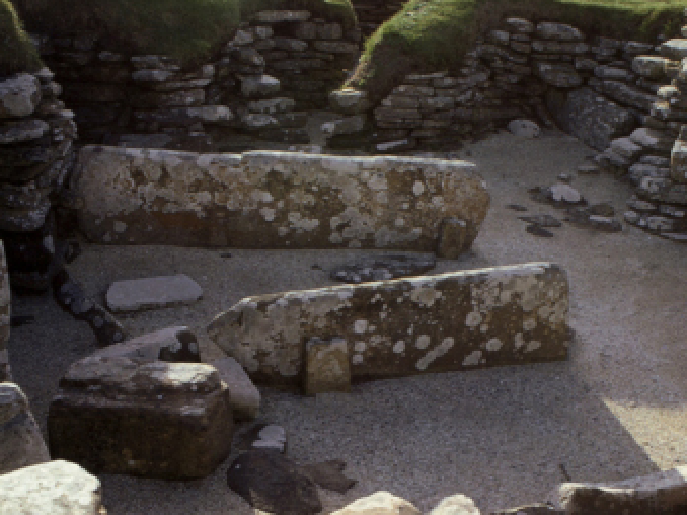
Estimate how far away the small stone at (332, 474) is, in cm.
488.7
